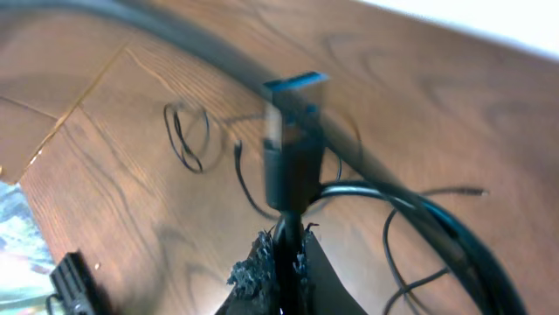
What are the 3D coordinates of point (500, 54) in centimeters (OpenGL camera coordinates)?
(31.7, 14.3, -39.6)

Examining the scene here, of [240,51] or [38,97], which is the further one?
[38,97]

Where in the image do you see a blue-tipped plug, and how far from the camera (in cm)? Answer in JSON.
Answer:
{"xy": [291, 171], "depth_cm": 9.1}

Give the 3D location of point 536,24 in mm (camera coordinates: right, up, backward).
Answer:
(329, 166, -357)

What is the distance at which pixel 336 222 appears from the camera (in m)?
0.410

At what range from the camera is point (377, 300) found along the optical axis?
360 mm

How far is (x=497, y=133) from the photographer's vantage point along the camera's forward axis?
0.368 metres

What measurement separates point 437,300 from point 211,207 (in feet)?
1.171

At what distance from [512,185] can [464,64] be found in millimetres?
183

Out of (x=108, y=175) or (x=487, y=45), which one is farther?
(x=108, y=175)

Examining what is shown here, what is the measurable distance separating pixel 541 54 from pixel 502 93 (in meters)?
0.071

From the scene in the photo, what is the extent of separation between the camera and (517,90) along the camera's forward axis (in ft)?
1.230

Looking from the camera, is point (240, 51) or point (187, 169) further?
point (240, 51)

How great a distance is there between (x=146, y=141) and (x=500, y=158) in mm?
629

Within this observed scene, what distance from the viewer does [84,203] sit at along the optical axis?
63.3cm

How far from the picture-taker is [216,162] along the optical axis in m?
0.527

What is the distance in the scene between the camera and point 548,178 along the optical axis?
13.13 inches

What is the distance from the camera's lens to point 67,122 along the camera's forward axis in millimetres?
760
